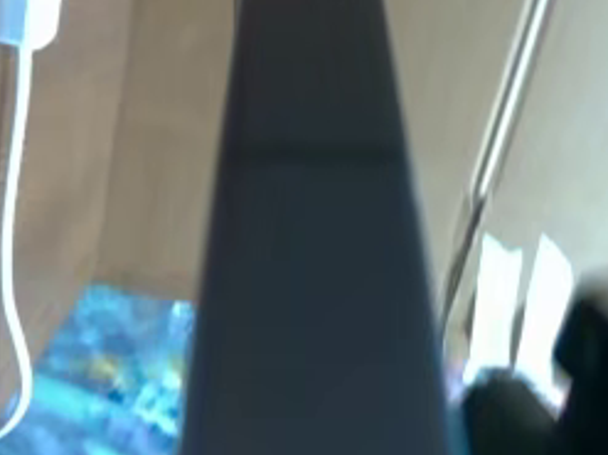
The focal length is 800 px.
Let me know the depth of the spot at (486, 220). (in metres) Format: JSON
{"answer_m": 0.968}
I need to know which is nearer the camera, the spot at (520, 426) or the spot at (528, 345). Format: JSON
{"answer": "spot at (520, 426)"}
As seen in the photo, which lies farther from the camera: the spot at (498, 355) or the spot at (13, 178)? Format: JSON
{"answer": "spot at (498, 355)"}
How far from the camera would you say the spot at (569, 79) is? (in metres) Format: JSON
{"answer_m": 0.912}
